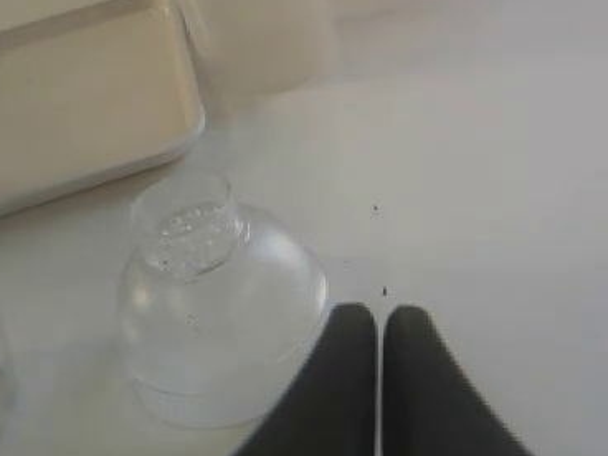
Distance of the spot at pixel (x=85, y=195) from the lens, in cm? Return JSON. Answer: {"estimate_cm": 46.8}
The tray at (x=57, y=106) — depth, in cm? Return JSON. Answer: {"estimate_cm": 55.5}
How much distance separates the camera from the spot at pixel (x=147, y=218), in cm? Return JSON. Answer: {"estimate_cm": 32.8}
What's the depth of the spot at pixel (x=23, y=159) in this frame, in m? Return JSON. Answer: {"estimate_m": 0.512}
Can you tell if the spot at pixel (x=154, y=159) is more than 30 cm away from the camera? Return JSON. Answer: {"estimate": true}
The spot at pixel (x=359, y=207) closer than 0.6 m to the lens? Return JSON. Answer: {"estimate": true}
